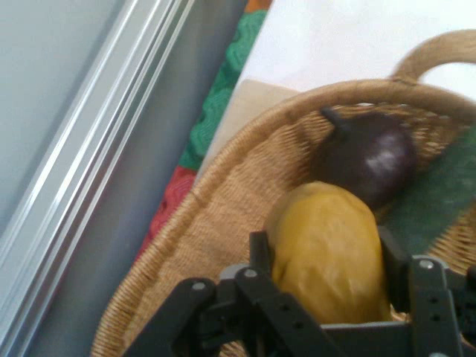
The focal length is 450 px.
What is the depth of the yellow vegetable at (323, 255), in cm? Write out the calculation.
Actual size ≈ 4.0 cm
Endpoints: (274, 262), (380, 247)
Size in the image = √((380 − 274)² + (262 − 247)²) = 107 px
Distance = focal length × actual size / size in the image = 450 × 4.0 / 107 = 16.8 cm
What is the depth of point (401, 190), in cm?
31.5
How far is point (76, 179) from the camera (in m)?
0.516
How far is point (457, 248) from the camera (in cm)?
35.0
